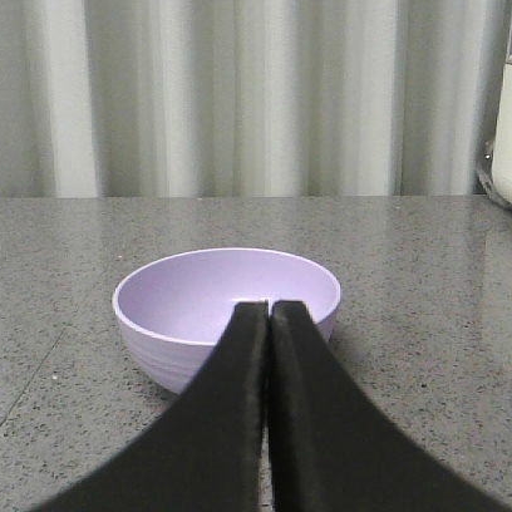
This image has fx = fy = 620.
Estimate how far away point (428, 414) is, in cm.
34.3
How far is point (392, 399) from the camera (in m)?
0.356
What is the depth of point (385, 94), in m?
0.748
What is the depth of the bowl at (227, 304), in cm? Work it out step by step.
Physical span ≈ 13.1 cm
Edges: (125, 341), (326, 269)
Span in pixels = √((326 - 125)² + (341 - 269)²) = 214 px
Distance = focal length · physical span / span in pixels = 620 · 13.1 / 214 = 38.0 cm
